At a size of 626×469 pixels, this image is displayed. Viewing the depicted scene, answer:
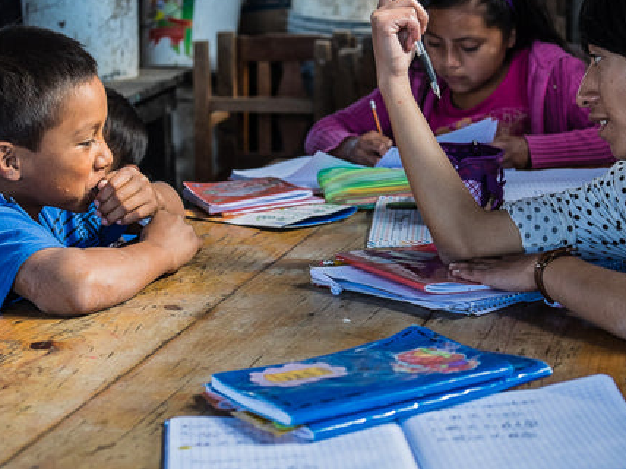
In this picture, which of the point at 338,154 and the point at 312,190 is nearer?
the point at 312,190

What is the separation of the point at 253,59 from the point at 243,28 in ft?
5.88

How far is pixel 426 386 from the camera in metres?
1.08

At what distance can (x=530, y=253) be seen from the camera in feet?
5.34

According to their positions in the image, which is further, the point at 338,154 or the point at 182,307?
the point at 338,154

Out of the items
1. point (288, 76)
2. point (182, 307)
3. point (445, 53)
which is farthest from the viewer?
point (288, 76)

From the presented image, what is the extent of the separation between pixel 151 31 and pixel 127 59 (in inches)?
20.2

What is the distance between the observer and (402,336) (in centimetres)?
129

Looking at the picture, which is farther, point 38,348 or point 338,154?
point 338,154

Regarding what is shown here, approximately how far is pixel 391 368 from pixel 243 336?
0.26m

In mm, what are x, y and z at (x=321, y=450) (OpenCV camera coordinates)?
(8, 216, 982)

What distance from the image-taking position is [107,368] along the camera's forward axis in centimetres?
123

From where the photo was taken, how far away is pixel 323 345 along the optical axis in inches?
50.4

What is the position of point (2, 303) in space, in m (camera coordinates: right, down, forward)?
(-0.46, 0.10, 1.46)

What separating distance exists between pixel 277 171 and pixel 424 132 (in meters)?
0.82

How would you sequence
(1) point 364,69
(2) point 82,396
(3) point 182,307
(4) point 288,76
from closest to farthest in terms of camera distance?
(2) point 82,396 → (3) point 182,307 → (1) point 364,69 → (4) point 288,76

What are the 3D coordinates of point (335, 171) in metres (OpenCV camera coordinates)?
(0.05, -0.15, 2.26)

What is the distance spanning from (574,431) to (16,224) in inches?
36.0

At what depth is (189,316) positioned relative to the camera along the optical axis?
1422mm

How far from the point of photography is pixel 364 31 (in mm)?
4724

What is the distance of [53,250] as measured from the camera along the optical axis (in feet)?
4.80

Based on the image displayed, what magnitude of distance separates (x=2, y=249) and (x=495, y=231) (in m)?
0.78

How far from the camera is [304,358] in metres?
1.23
